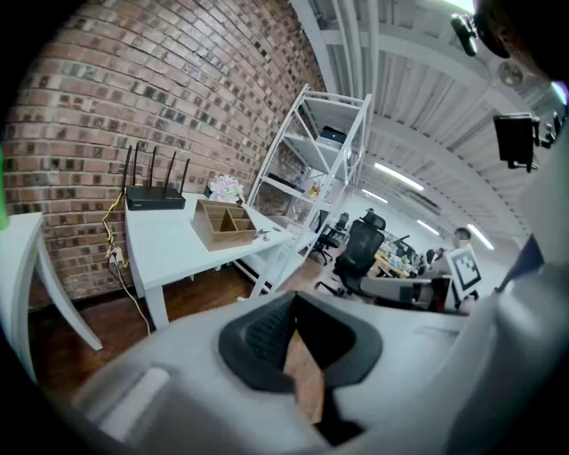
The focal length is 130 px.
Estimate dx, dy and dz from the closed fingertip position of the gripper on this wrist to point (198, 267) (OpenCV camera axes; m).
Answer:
(-0.250, 0.058, 0.206)

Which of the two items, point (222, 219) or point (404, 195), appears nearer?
point (222, 219)

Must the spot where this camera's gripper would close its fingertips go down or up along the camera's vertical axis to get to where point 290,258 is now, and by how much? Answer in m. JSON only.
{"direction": "down", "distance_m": 0.201}

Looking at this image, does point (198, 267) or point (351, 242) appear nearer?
point (198, 267)

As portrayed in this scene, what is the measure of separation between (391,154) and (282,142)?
10.081 feet

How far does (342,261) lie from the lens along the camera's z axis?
4.479ft

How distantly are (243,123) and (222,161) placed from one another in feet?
0.961

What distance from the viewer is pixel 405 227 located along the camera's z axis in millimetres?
4204

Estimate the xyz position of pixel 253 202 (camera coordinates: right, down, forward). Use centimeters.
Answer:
(-33.6, -24.0, 129.3)

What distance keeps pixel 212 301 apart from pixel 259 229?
0.742 m

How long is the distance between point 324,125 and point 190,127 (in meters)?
1.343

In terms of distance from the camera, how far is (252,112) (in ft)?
2.438

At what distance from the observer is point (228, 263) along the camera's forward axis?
1318mm

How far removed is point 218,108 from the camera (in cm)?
56.4

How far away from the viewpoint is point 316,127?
1378mm

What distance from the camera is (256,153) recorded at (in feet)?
3.277

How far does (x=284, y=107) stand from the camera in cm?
91.5

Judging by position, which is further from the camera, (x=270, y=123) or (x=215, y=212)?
(x=270, y=123)

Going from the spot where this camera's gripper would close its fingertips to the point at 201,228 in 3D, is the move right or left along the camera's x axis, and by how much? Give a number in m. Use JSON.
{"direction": "left", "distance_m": 0.295}

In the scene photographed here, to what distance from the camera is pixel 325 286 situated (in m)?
1.731

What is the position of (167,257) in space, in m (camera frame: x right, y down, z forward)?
(-0.314, 0.081, 0.276)

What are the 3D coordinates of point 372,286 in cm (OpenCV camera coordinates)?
(11.9, 8.5, 16.0)

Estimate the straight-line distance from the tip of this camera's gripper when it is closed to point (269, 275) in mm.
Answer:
1212

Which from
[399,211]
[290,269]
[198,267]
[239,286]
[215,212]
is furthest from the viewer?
[399,211]

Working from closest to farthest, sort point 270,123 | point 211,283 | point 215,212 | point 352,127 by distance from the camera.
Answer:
point 215,212 → point 352,127 → point 270,123 → point 211,283

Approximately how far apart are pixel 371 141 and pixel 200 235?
3.739 m

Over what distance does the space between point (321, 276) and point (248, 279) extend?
1242mm
